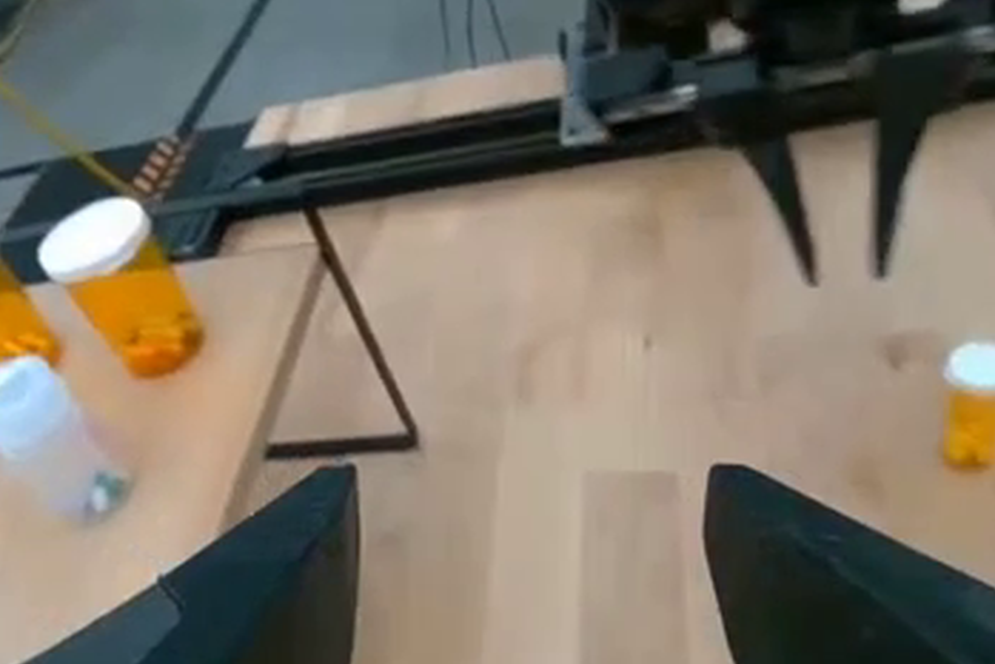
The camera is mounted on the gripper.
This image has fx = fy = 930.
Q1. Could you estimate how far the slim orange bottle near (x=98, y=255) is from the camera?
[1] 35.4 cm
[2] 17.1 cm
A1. 1

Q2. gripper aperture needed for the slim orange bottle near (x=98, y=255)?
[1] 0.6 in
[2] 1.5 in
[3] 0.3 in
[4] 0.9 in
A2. 2

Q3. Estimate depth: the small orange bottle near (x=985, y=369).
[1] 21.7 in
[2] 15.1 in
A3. 2

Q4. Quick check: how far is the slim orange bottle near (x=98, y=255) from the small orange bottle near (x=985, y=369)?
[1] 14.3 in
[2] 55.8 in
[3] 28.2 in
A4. 1

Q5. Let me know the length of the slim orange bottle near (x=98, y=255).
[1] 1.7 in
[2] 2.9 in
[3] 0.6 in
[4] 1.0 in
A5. 2

